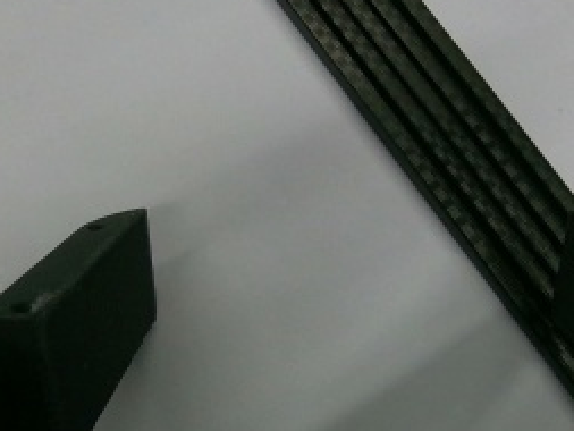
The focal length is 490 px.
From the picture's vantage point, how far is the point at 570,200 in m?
0.11

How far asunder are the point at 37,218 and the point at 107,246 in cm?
4.3

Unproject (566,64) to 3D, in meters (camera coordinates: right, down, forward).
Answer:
(0.075, -0.040, 0.127)

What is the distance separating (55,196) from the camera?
0.368 feet

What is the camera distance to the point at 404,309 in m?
0.11

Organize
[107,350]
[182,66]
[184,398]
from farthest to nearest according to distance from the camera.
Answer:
[182,66] → [184,398] → [107,350]

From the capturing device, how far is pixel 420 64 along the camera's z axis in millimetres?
122

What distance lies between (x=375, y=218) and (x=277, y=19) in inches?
2.31

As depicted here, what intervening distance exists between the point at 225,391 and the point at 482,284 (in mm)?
60

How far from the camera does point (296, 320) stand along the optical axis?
4.17 inches

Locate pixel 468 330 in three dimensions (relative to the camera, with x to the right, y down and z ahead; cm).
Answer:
(4.0, 2.5, 10.6)

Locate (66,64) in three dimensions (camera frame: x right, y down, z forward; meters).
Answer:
(-0.054, -0.037, 0.121)

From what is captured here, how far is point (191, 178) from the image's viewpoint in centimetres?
11.4

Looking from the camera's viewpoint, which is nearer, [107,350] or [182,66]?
[107,350]

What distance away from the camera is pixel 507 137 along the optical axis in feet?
0.38

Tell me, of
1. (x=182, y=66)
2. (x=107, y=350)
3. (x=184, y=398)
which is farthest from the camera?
(x=182, y=66)

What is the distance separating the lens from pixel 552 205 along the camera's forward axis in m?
0.11

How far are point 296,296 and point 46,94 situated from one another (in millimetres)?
76

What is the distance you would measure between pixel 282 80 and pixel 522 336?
82 mm

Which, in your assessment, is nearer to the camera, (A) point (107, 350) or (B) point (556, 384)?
(A) point (107, 350)

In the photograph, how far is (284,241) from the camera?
11.1 cm

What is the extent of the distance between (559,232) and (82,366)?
0.10m

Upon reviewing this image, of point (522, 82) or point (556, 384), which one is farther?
point (522, 82)
